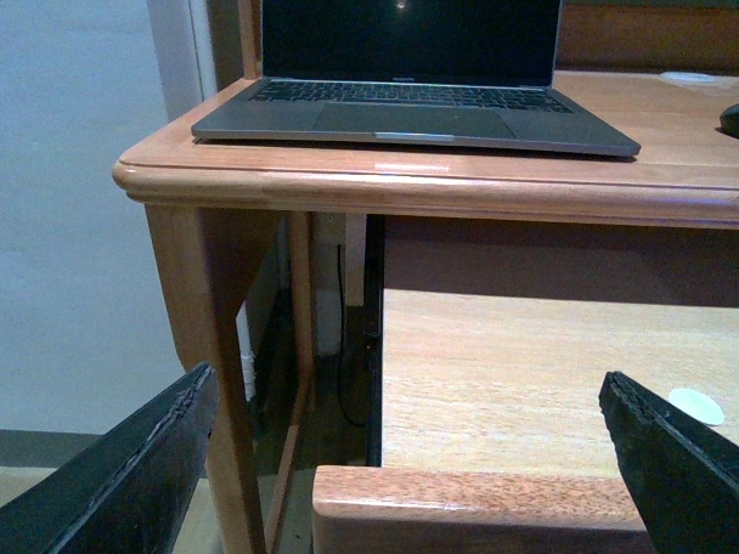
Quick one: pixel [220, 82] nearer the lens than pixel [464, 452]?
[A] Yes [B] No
[B]
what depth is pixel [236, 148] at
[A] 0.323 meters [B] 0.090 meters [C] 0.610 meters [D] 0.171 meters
[A]
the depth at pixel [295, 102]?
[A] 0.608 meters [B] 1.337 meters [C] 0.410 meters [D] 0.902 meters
[C]
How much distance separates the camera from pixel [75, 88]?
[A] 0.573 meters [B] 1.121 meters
[A]
